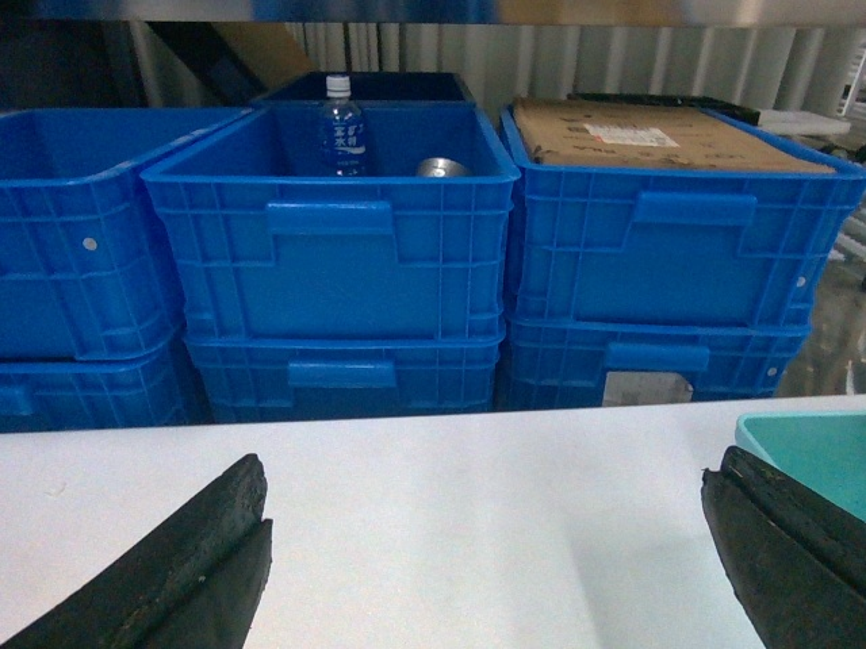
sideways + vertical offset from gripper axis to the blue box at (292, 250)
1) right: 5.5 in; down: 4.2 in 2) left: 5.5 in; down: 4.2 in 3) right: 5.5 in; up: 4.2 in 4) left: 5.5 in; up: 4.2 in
2

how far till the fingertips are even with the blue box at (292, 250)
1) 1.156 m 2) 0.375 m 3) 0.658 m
2

